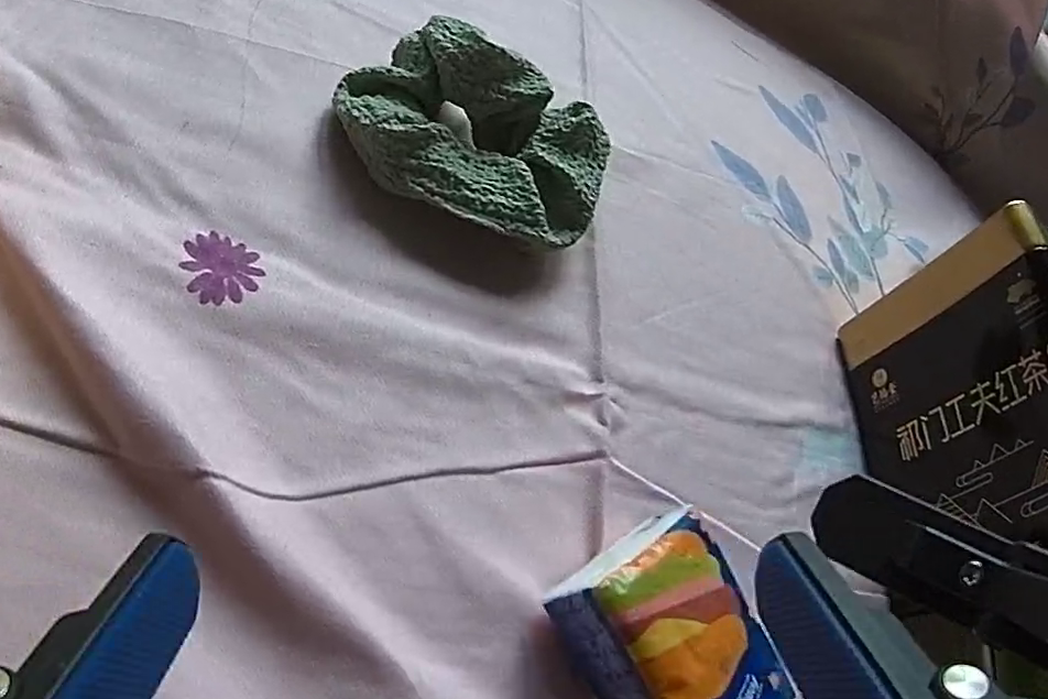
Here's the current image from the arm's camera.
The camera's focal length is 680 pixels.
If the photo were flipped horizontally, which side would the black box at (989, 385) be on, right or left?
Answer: Left.
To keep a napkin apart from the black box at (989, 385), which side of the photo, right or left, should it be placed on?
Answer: Left.
